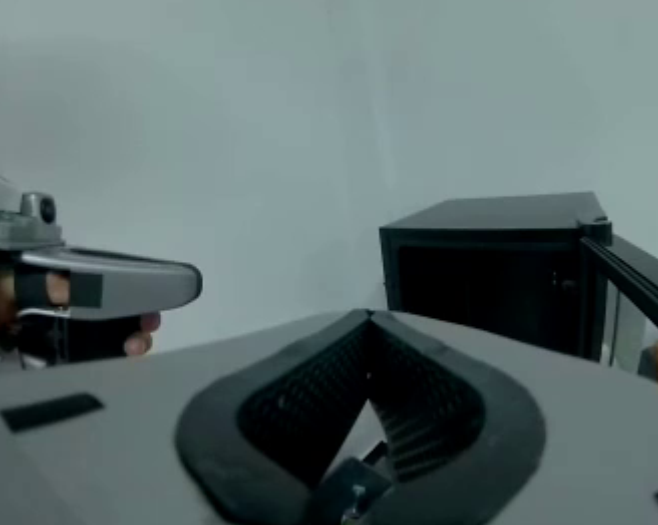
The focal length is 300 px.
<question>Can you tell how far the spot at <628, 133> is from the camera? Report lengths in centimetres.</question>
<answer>42.6</answer>
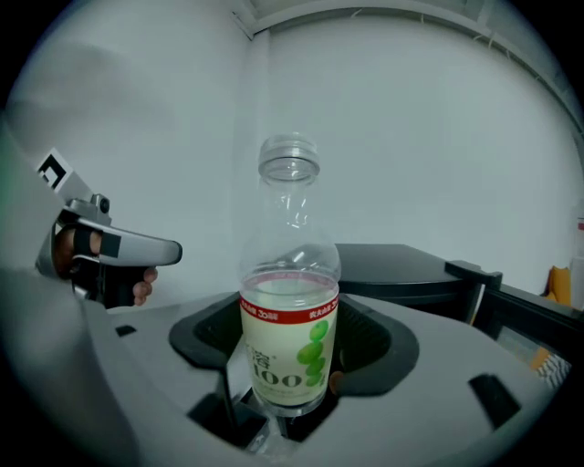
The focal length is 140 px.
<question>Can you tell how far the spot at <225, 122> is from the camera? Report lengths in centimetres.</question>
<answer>52.9</answer>
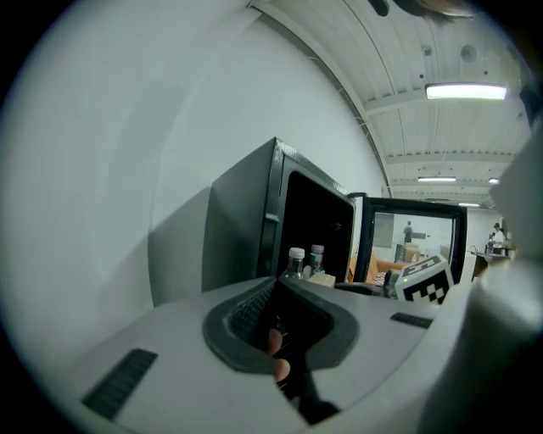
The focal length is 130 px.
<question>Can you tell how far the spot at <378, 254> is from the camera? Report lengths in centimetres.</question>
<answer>183.0</answer>
